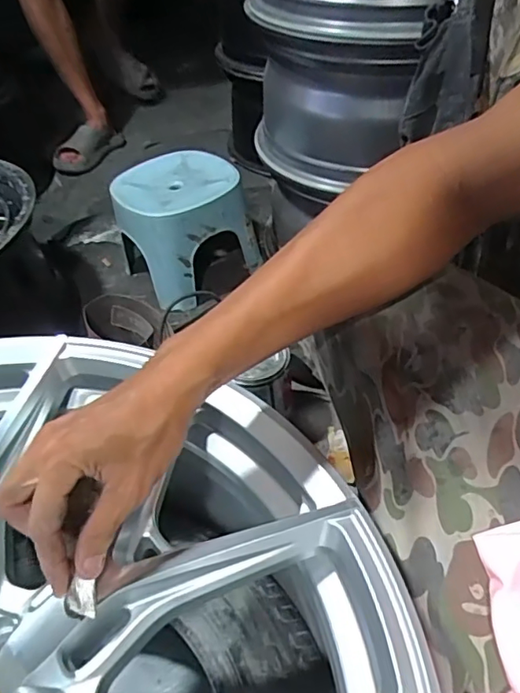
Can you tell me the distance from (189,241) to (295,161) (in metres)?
0.235

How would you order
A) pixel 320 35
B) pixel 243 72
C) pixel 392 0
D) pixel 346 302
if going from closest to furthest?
1. pixel 346 302
2. pixel 392 0
3. pixel 320 35
4. pixel 243 72

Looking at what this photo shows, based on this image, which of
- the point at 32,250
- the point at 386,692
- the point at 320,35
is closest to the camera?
the point at 386,692

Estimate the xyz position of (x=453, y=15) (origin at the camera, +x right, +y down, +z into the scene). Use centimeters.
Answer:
(17.6, -30.1, 49.1)

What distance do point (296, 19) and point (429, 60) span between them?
33.2cm

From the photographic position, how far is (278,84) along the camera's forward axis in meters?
0.917

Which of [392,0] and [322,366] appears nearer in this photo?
[322,366]

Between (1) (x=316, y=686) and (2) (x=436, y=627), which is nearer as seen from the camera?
(2) (x=436, y=627)

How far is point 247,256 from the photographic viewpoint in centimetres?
109.7

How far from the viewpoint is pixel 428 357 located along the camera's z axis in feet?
1.260

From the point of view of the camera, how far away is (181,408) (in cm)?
34.5

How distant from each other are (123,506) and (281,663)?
0.772ft

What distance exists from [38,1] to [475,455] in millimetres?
1714

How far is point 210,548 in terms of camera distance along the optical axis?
35.3 centimetres

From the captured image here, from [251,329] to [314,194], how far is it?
25.96 inches

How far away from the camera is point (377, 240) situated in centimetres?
34.6

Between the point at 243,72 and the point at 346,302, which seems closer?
the point at 346,302

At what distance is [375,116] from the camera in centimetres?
80.0

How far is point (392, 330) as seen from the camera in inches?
15.46

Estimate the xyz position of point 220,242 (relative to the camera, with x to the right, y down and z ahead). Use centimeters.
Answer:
(-8.5, -22.4, 117.1)

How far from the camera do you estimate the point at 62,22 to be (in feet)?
5.298

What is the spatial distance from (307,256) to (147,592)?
0.807 ft

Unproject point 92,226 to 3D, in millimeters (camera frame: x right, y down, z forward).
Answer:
(-403, -289, 1314)
